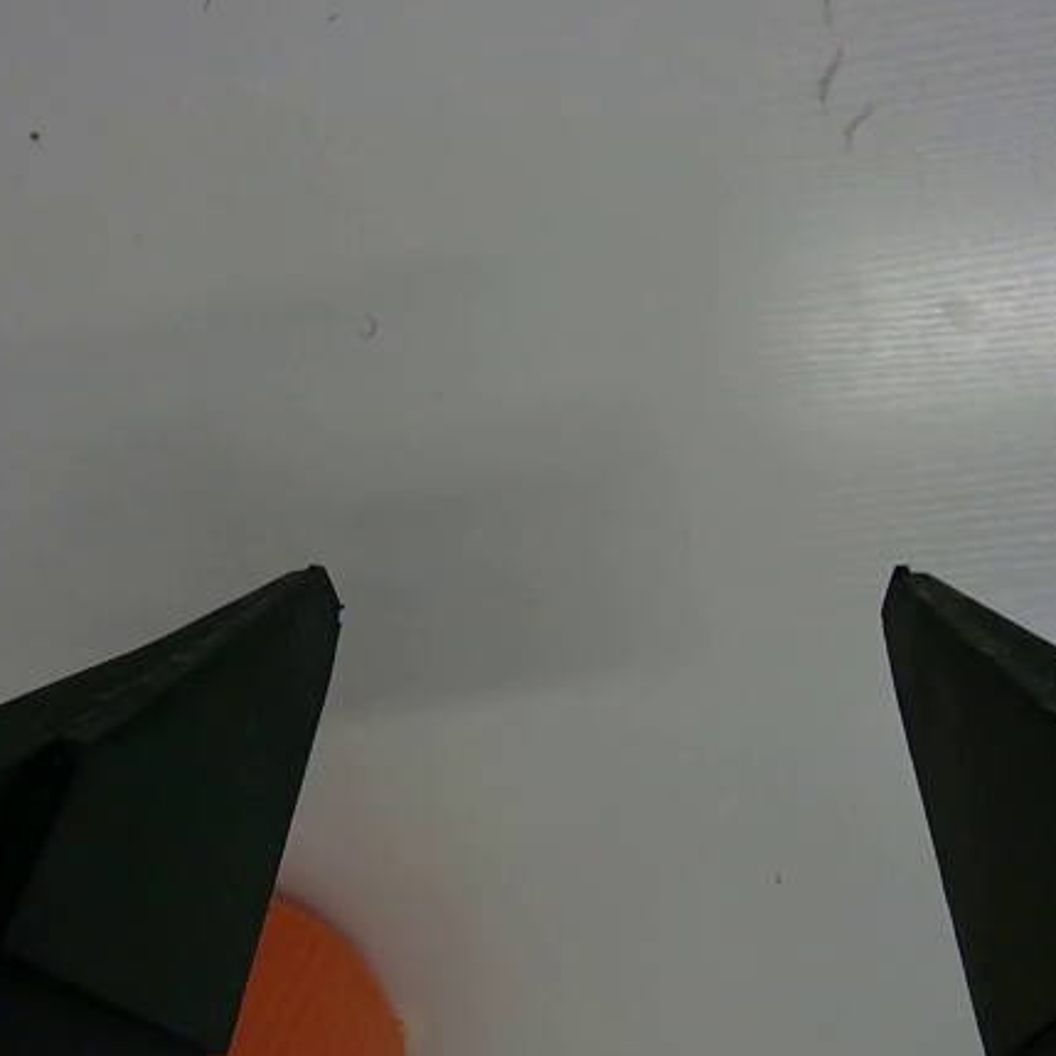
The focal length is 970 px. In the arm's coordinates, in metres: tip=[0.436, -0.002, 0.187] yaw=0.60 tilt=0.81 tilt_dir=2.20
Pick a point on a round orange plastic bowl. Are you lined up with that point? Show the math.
Round orange plastic bowl: pixel (313, 1005)
Where the gripper would land if lowered straight down: (638, 493)
Gap right in the picture ≈ -0.100 m
Gap up in the picture ≈ -0.153 m
Picture right, in the arm's axes = (cos(yaw), sin(yaw)) = (cos(0.60), sin(0.60)) = (0.825, 0.565)
Picture up, in the arm's axes = (-sin(yaw), cos(yaw)) = (-0.565, 0.825)
Move = gap right * picture right + gap up * picture up = -0.100 * (0.825, 0.565) + (-0.153) * (-0.565, 0.825) = (0.004, -0.183) m
Goal = tip + move = (0.436, -0.002) + (0.004, -0.183) = (0.440, -0.185) m
Distance to move = sqrt(0.004^2 + (-0.183)^2) = 0.183 m
Lined up (within 0.02 m)? 0.183 >= 0.02, so no
